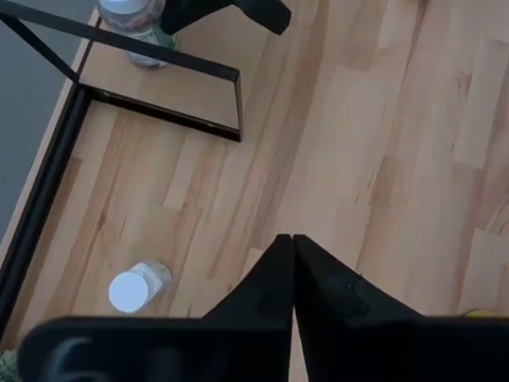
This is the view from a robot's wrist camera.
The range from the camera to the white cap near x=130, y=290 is 13 in.
